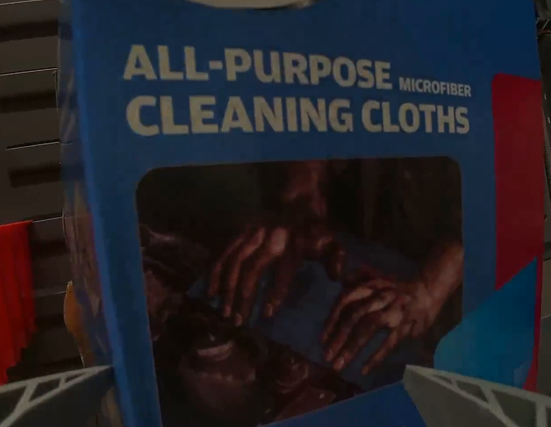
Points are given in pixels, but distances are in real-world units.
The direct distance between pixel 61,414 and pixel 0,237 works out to 15.3cm.
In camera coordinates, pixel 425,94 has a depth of 13.9cm.
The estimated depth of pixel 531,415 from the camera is 7.4cm.
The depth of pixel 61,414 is 8.2cm.
